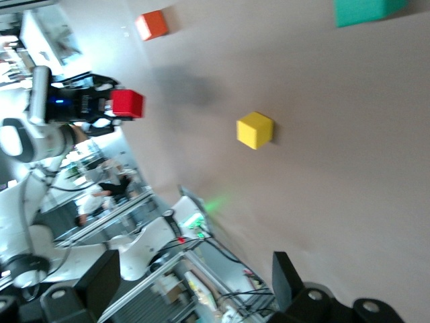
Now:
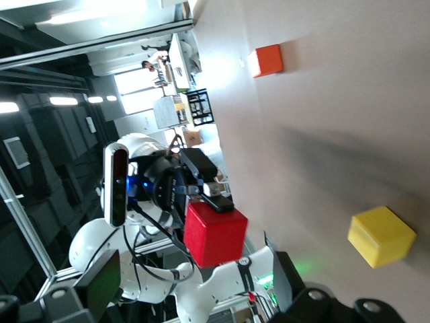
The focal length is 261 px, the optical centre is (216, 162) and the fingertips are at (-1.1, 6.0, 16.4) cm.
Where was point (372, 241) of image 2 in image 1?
[251, 129]
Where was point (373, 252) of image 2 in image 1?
[253, 136]
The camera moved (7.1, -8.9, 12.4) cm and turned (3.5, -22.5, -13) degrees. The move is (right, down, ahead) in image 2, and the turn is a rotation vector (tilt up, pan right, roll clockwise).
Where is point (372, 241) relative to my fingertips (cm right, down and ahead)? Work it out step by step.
In image 1: (251, 129)
Lens distortion: small
Corrected for the turn = (251, 129) rotated by (-3.5, 22.5, 13) degrees = (372, 164)
Shift in y = 164 - 241 = -77 px
Pixels from centre = 164 - 162 = 2 px
Depth = (focal length * move down - pixels from centre * move ahead) / shift = (261 * (-8.9) - 2 * 12.4) / (-77) = (-2322.9 - 24.8) / (-77) = -2347.7 / (-77) = 30.5 cm
Right of the camera ~ 18.5 cm
Down from the camera ~ 9.3 cm
From the fingertips = (right, down, depth) - fingertips = (18.5, 9.3, 30.5) - (-1.1, 6.0, 16.4) = (19.6, 3.3, 14.1) cm
Between the fingers? no
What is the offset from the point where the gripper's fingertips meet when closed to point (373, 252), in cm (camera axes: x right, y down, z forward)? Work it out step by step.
In image 1: (253, 136)
Lens distortion: small
Corrected for the turn = (253, 136) rotated by (-3.5, 22.5, 13) degrees = (373, 173)
Shift in y = 173 - 252 = -79 px
Pixels from centre = 173 - 162 = 11 px
Depth = (focal length * move down - pixels from centre * move ahead) / shift = (261 * (-8.9) - 11 * 12.4) / (-79) = (-2322.9 - 136.4) / (-79) = -2459.3 / (-79) = 31.1 cm
Right of the camera ~ 19.0 cm
Down from the camera ~ 10.9 cm
From the fingertips = (right, down, depth) - fingertips = (19.0, 10.9, 31.1) - (-1.1, 6.0, 16.4) = (20.1, 4.9, 14.7) cm
Between the fingers? no
